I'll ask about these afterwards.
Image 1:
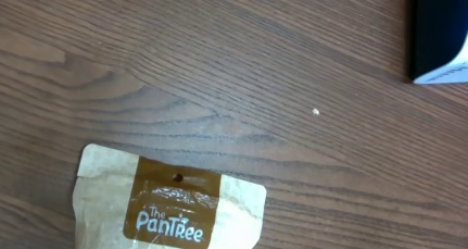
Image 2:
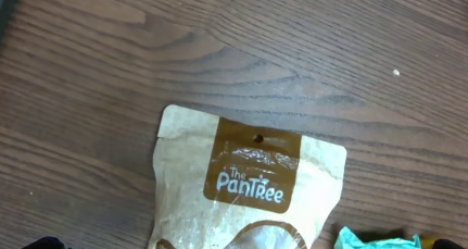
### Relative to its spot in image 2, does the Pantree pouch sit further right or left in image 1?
Left.

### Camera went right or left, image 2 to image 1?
Right.

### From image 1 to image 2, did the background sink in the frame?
No.

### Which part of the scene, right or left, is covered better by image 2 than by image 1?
Left.

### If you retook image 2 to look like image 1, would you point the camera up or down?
Up.

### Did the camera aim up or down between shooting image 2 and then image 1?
Up.

